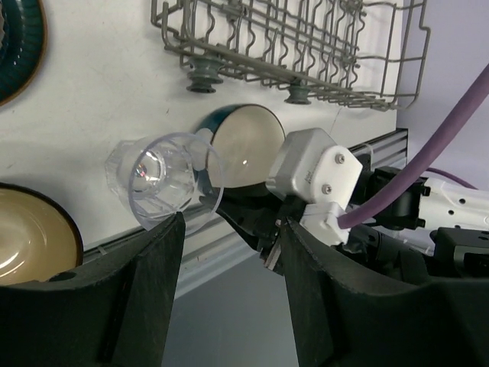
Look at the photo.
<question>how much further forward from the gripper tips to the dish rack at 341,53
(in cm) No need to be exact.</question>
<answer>~39 cm.</answer>
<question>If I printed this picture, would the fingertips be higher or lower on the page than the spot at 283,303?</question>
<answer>Higher.</answer>
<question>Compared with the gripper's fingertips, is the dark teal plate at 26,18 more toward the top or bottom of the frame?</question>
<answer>Top.</answer>
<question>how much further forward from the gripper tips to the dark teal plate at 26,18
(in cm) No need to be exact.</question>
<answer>~15 cm.</answer>
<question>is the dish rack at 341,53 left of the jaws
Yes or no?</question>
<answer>No.</answer>
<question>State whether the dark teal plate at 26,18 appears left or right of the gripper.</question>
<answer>Left.</answer>
